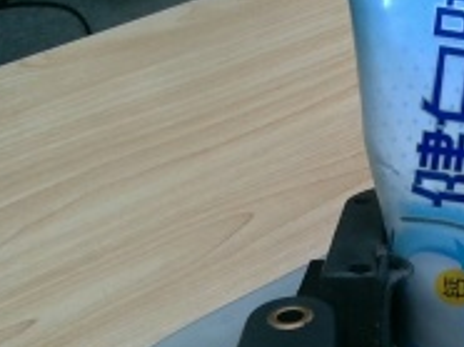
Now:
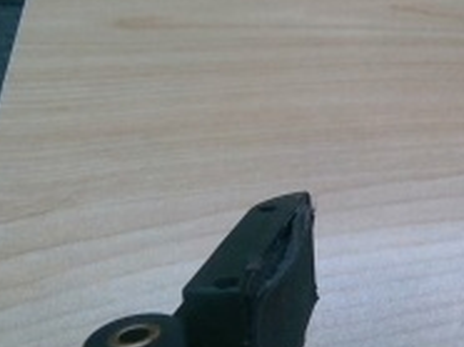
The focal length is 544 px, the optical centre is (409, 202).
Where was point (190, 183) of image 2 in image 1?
out of view
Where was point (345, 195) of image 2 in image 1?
out of view
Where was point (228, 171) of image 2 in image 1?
out of view
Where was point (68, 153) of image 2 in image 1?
out of view
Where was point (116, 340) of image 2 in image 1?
on the gripper
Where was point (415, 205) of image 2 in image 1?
out of view
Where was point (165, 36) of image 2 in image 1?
out of view
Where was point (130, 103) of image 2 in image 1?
out of view
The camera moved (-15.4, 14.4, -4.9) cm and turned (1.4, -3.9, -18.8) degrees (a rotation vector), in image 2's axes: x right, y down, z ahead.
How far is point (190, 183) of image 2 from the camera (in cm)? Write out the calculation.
In image 1: out of view, so can't triangulate
Depth by eye: about 18.4 cm
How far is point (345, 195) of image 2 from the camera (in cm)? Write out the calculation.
In image 1: out of view, so can't triangulate
Depth by eye: about 18.7 cm
